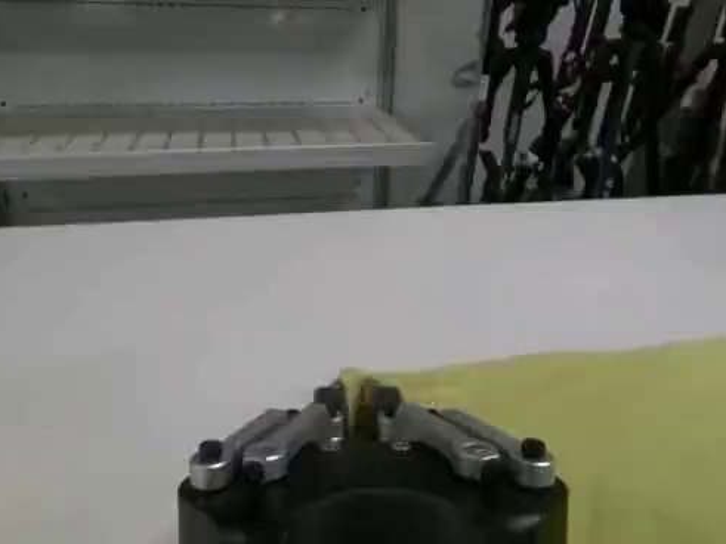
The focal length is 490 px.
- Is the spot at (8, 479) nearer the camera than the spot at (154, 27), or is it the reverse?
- It's the spot at (8, 479).
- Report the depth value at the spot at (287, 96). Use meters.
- Looks like 1.139 m.
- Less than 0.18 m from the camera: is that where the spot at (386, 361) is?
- no
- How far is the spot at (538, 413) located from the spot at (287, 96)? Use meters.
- It comes to 1.058 m.
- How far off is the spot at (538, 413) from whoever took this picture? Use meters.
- Approximately 0.230 m.
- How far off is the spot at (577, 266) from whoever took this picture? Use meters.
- Roughly 0.367 m.
